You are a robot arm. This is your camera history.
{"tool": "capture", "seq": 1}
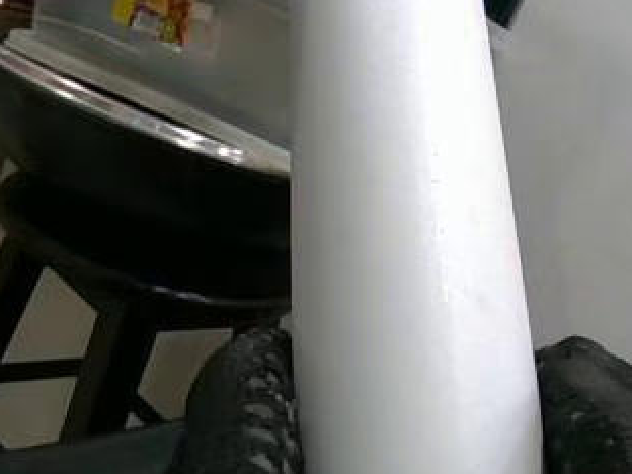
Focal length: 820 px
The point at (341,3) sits 0.100 m from the camera.
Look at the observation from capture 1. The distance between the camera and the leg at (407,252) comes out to 0.083 m.
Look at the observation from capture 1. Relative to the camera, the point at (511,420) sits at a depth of 0.075 m.
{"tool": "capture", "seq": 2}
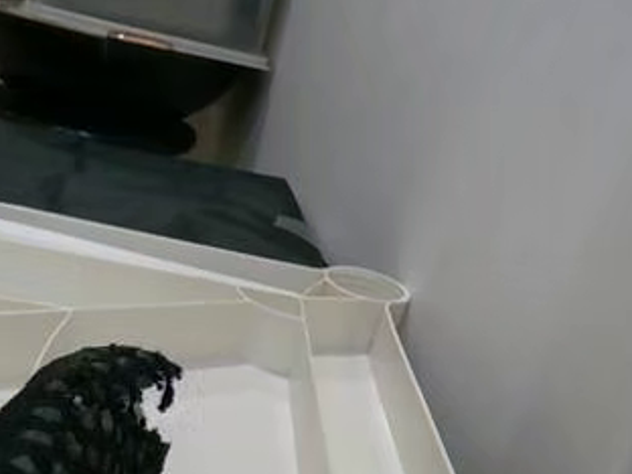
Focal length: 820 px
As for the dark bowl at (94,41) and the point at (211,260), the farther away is the dark bowl at (94,41).
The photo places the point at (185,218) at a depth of 0.627 m.
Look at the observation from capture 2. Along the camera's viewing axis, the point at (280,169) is 0.843 m out.
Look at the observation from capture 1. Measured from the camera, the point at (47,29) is 0.615 m away.
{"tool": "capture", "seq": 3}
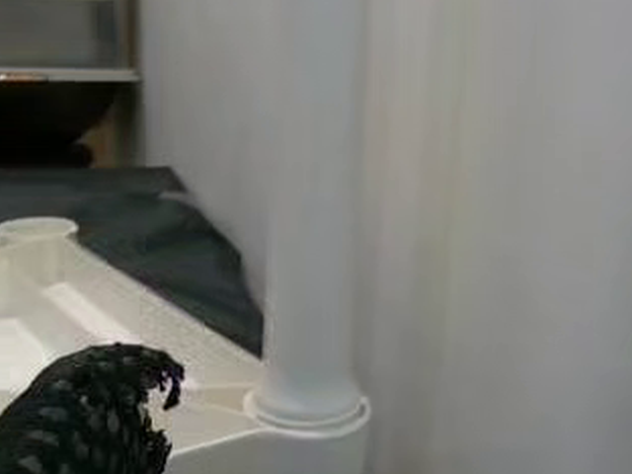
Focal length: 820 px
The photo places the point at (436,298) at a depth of 0.422 m.
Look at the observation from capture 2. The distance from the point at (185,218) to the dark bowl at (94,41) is 0.357 m.
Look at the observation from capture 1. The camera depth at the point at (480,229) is 0.086 m.
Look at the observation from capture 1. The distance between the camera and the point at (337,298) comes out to 0.084 m.
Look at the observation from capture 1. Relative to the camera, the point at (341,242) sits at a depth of 0.086 m.
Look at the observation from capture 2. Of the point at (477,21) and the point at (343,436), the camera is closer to the point at (343,436).
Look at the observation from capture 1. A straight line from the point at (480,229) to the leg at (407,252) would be 0.009 m long.
